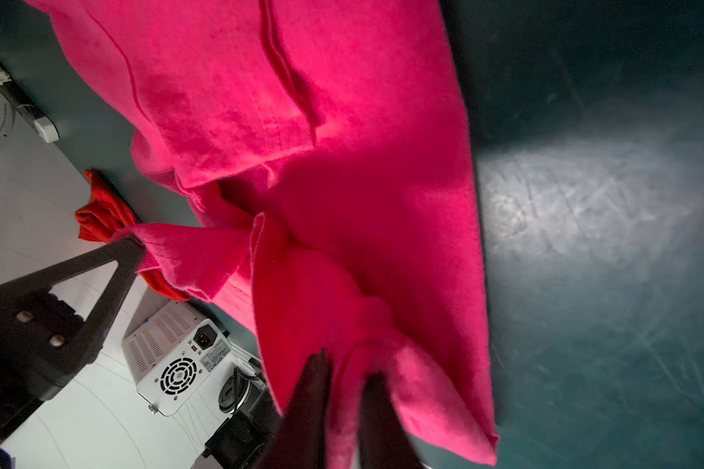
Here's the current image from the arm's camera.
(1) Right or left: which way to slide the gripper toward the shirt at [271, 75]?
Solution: Left.
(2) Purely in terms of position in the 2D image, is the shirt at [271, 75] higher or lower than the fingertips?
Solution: Higher.
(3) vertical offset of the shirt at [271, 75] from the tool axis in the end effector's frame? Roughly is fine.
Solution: Up by 8 centimeters.
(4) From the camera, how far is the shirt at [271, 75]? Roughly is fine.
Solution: Around 10 centimeters.
